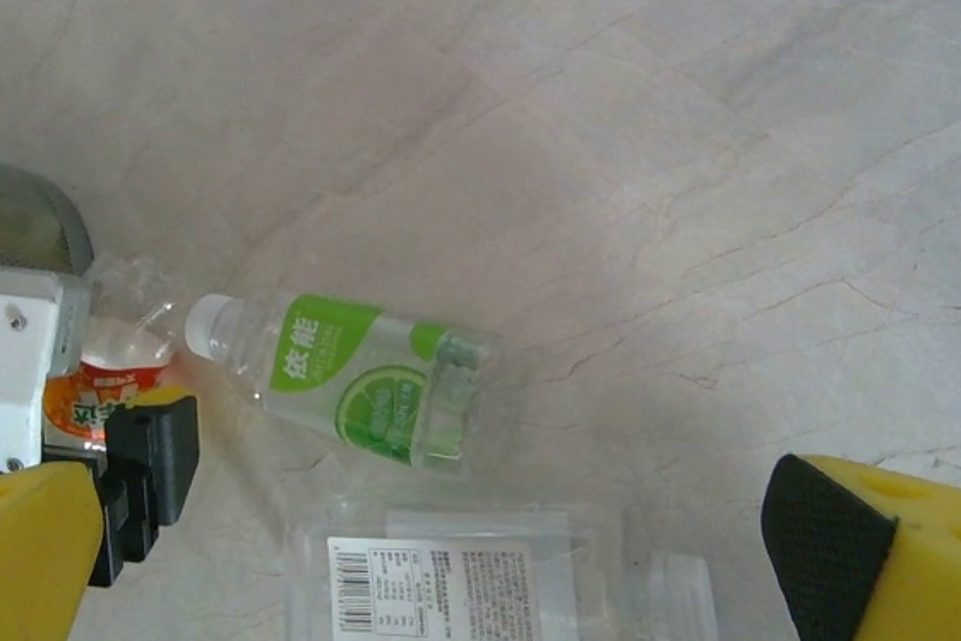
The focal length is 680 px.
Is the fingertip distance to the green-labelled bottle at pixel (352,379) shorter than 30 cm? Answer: yep
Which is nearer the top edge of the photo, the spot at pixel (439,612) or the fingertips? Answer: the fingertips
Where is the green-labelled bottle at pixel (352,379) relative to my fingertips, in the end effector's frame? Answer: left 3.0 cm, down 9.9 cm, forward 15.2 cm
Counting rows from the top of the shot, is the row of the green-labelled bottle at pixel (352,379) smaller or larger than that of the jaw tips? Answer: smaller
